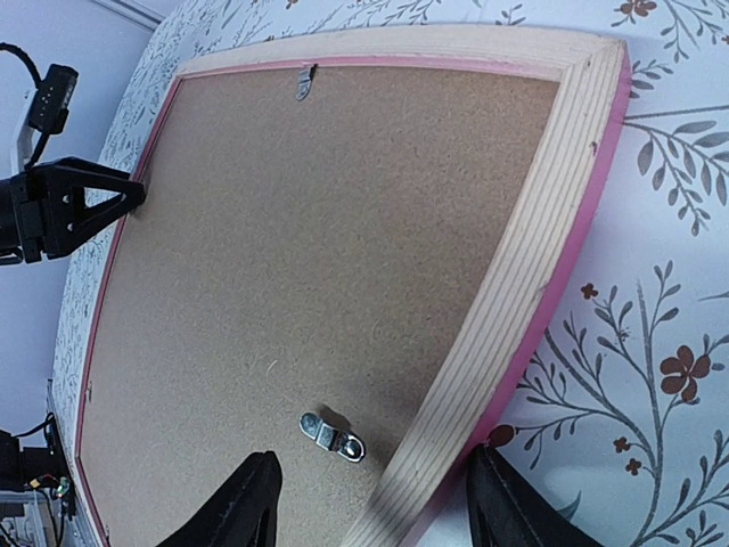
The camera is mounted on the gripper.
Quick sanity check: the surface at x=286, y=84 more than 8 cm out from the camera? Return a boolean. true
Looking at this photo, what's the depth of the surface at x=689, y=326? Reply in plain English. The depth of the surface at x=689, y=326 is 7.0 cm.
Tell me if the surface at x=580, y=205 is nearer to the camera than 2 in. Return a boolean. false
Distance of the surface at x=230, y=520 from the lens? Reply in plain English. Relative to the camera, the surface at x=230, y=520 sits at a depth of 6.3 cm.
